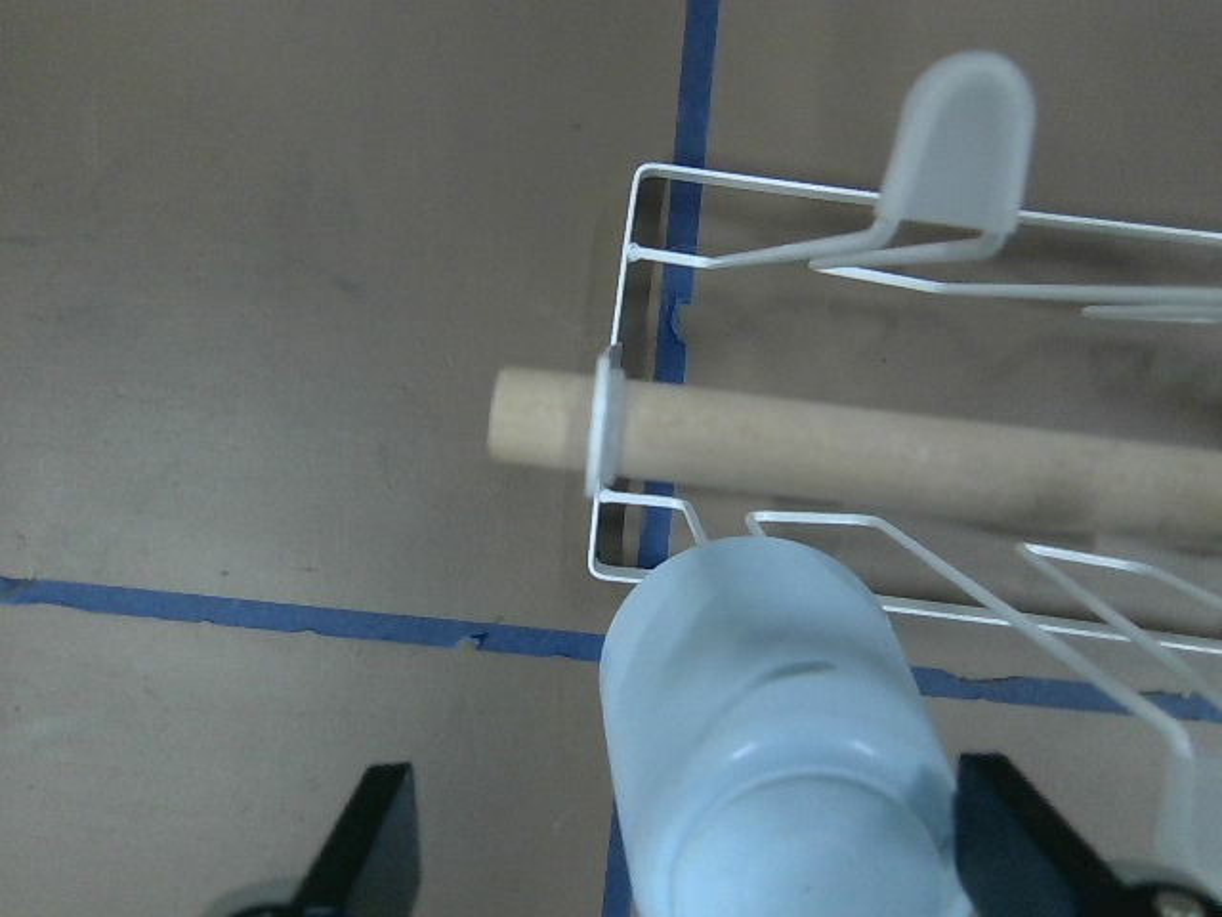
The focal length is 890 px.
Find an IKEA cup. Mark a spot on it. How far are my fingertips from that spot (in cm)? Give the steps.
Where the fingertips would meet: at (680, 778), depth ≈ 16.0 cm
IKEA cup: at (764, 726), depth ≈ 14.7 cm
Ahead = object depth - fingertip depth = 14.7 - 16.0 = -1.3 cm
Right of the fingertips ≈ 1.3 cm
Down from the fingertips ≈ -1.3 cm
Distance = sqrt(ahead^2 + right^2 + down^2) = sqrt((-1.3)^2 + 1.3^2 + (-1.3)^2) = 2.3 cm
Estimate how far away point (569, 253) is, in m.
0.290
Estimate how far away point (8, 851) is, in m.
0.321
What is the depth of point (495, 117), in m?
0.286
